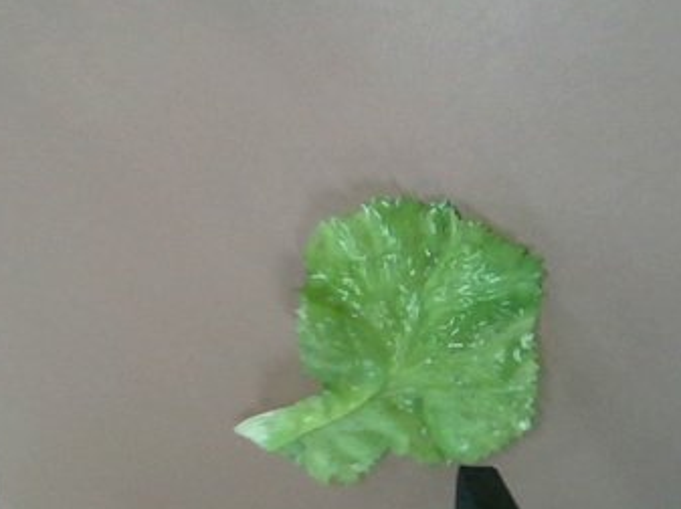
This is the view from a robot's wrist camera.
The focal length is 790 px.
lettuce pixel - (419, 340)
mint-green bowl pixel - Mint-green bowl not visible.
